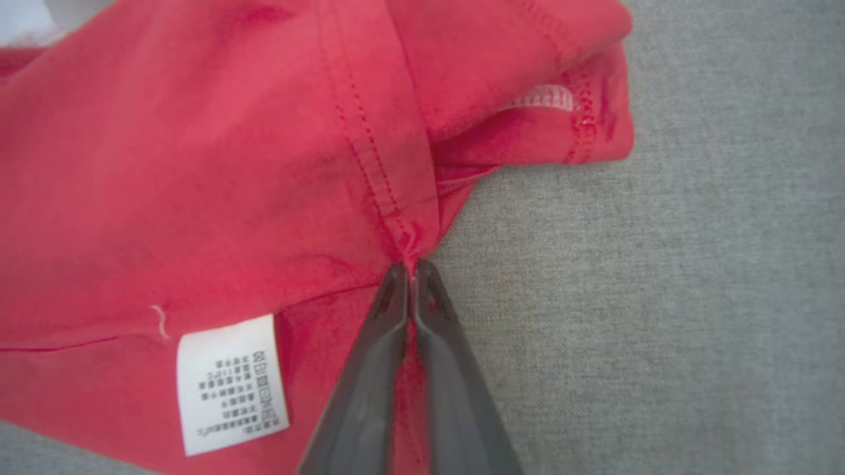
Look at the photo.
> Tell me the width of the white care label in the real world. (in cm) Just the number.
2.9
